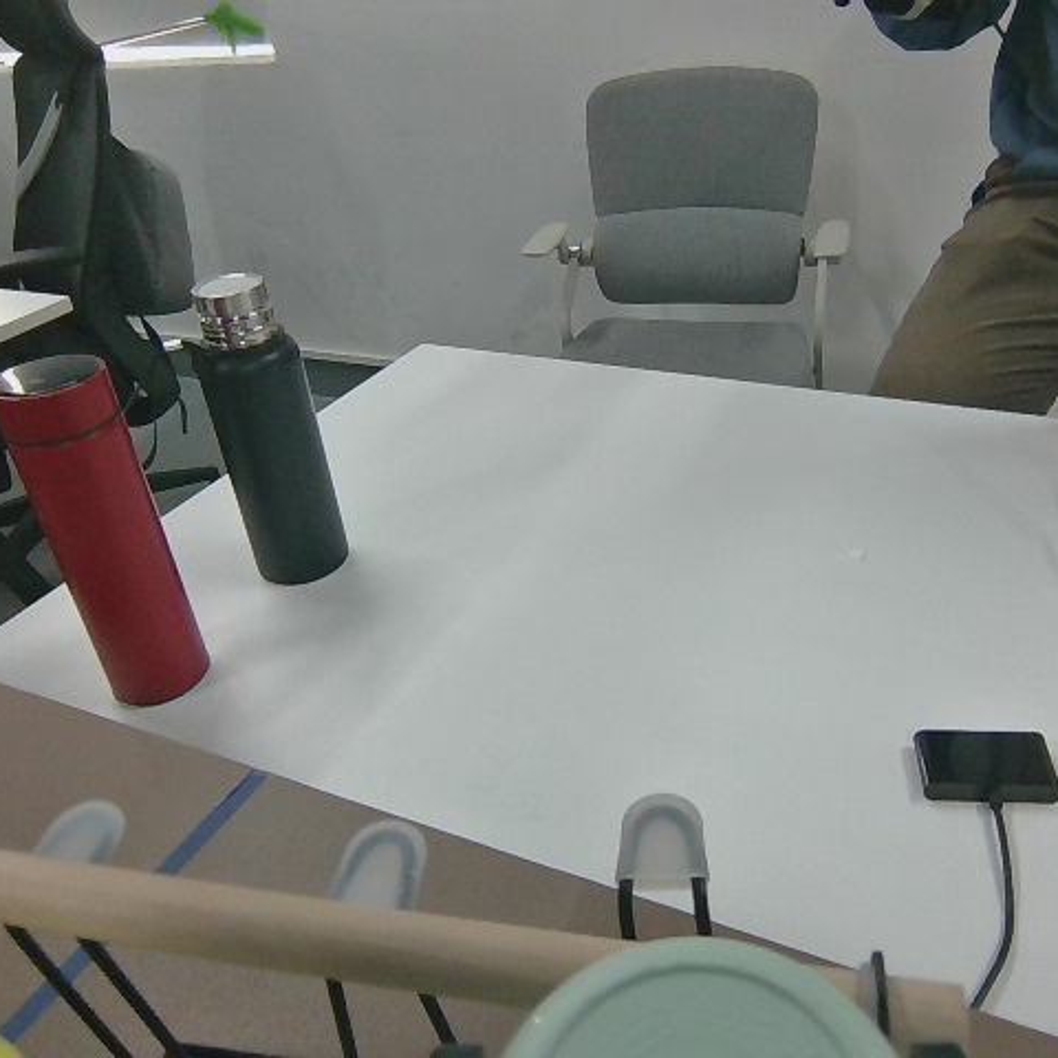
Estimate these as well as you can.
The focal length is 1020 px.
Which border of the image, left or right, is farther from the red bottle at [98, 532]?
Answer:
Right.
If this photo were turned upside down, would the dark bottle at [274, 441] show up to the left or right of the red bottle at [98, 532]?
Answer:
Left.
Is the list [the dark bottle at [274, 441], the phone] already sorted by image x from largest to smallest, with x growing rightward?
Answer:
No.
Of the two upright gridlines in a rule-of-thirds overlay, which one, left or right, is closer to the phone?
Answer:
Right.
